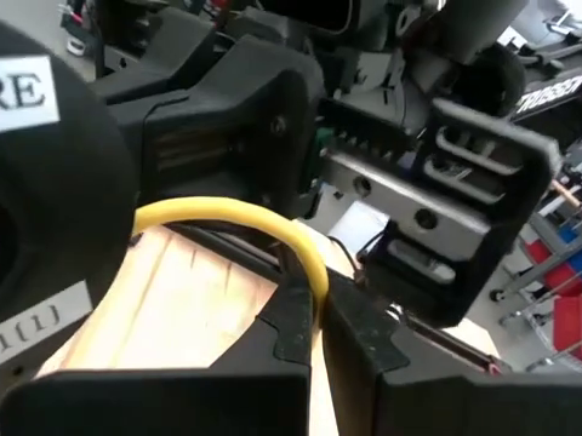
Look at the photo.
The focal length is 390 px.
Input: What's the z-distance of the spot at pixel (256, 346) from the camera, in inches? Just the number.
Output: 2.5
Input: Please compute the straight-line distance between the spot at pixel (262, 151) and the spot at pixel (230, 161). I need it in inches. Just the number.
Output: 0.4
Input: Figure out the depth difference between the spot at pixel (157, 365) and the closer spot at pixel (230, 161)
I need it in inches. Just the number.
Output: 9.8
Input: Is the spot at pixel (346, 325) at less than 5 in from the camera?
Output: Yes
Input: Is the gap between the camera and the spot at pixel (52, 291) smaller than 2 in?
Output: No
